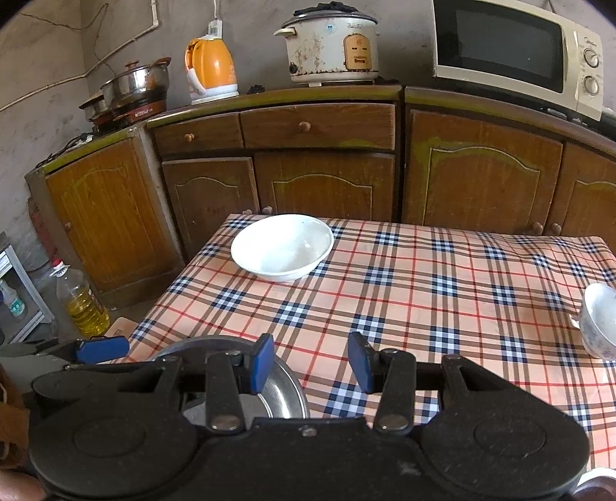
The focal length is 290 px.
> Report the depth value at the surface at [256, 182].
75.0 centimeters
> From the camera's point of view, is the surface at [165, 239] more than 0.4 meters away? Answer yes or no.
yes
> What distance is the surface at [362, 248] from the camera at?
47.2 centimeters
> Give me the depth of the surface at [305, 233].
46.0 centimeters
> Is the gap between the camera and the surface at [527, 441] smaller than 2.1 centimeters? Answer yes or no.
no
